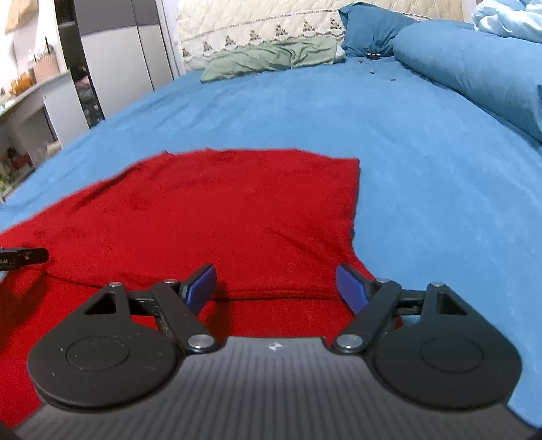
the spot at pixel 176,20 distance from lens (inches) ... 47
the spot at pixel 359,229 observed depth (inches) ... 6
proximity winner the spot at pixel 316,189 vs the spot at pixel 338,410 ... spot at pixel 338,410
sensor-to-spot at pixel 94,42 distance (inches) ... 32
